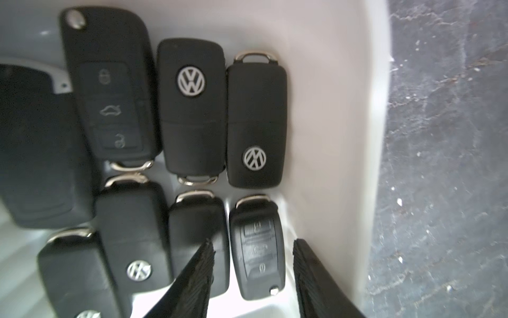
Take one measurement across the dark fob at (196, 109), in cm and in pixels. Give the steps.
True span ≈ 3.1 cm
Edges: (159, 111), (225, 109)
Span in pixels = √((225 - 159)² + (111 - 109)²) = 66 px
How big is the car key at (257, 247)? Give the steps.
True span ≈ 6.4 cm
Edges: (251, 196), (264, 297)
Span in pixels = √((264 - 251)² + (297 - 196)²) = 102 px
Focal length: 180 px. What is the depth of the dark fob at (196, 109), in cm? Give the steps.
Distance from the camera = focal length · true span / span in pixels = 180 · 3.1 / 66 = 8.5 cm
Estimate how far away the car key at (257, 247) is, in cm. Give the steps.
Distance from the camera = focal length · true span / span in pixels = 180 · 6.4 / 102 = 11.3 cm
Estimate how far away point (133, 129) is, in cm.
8.3
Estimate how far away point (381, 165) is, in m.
0.134
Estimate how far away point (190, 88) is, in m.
0.082
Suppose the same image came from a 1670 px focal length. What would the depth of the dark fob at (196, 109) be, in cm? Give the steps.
Distance from the camera = focal length · true span / span in pixels = 1670 · 3.1 / 66 = 78.4 cm
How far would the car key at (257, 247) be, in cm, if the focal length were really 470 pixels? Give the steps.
Distance from the camera = focal length · true span / span in pixels = 470 · 6.4 / 102 = 29.5 cm
